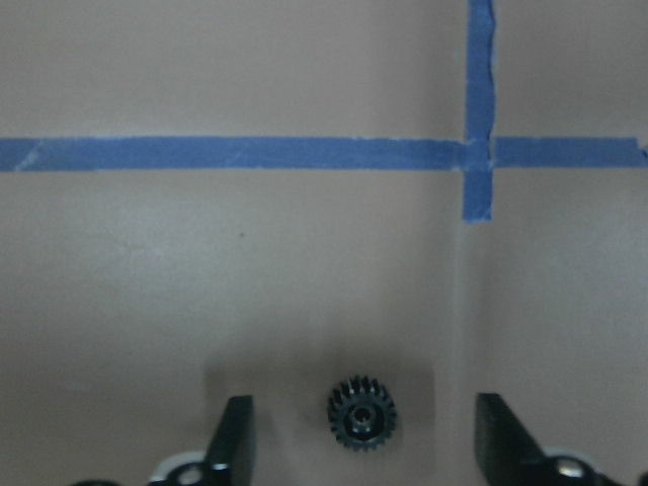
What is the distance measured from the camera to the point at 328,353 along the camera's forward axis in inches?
6.15

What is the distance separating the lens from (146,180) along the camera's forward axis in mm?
146

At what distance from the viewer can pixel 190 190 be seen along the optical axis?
147 millimetres

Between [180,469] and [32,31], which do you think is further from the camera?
[32,31]

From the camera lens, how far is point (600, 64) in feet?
0.50

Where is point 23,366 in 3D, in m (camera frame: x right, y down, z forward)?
(-0.096, 0.038, 0.149)

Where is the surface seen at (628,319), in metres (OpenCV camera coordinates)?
(0.105, 0.026, 0.163)

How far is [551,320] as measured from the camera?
0.529 feet

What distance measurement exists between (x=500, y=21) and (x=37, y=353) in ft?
0.59

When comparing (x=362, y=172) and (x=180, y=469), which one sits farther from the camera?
(x=362, y=172)

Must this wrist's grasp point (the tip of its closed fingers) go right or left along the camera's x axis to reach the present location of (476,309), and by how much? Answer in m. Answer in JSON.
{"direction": "right", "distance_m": 0.038}

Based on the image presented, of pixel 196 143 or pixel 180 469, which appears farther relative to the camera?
pixel 196 143

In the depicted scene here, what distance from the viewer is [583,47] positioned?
0.499ft

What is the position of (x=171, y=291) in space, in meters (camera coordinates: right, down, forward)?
(-0.049, 0.015, 0.150)

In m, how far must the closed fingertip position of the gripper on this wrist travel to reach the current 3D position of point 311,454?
0.02

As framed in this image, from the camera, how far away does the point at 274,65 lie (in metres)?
0.14

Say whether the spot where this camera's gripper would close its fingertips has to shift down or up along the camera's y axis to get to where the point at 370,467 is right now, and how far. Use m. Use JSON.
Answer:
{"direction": "down", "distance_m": 0.019}

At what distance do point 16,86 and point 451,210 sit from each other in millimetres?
139

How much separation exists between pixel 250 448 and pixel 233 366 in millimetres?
26

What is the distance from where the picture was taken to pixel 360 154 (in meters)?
0.15

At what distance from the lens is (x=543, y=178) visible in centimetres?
15.6

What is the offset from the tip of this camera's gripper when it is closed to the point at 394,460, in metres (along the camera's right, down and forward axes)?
(0.011, 0.017, 0.002)

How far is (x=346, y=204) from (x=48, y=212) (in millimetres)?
93

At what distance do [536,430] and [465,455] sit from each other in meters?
0.03
